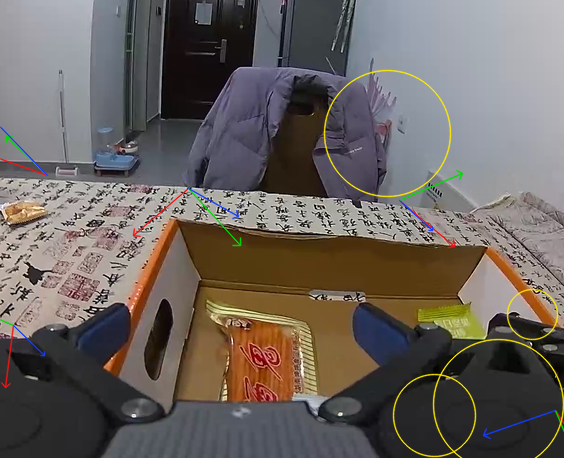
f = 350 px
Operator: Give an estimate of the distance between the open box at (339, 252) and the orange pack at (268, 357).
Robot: 0.125 m
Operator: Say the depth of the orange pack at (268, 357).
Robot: 0.240 m
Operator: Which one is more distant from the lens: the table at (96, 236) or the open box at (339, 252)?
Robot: the table
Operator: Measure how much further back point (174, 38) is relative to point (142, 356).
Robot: 3.685 m
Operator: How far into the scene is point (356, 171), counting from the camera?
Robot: 1.078 m
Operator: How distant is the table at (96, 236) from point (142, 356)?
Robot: 0.247 m
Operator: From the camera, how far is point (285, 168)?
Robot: 1.107 m
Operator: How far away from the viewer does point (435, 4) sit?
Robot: 1.294 m
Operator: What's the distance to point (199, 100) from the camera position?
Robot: 4.291 m
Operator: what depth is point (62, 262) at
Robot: 0.321 m
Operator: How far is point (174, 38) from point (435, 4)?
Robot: 3.602 m
